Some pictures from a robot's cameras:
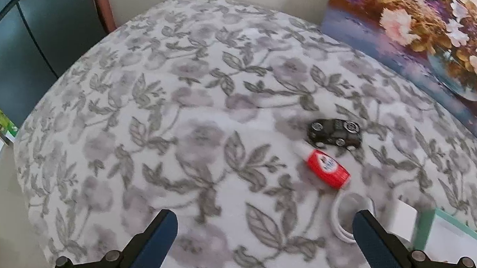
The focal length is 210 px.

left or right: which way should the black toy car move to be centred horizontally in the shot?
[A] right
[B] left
B
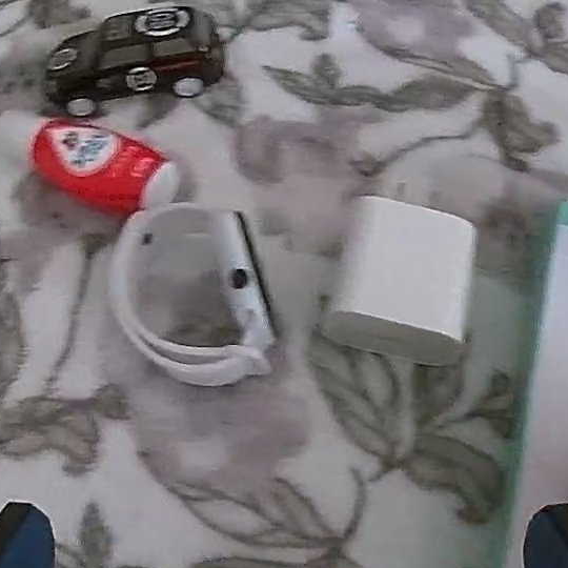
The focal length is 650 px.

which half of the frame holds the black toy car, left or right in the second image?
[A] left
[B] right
A
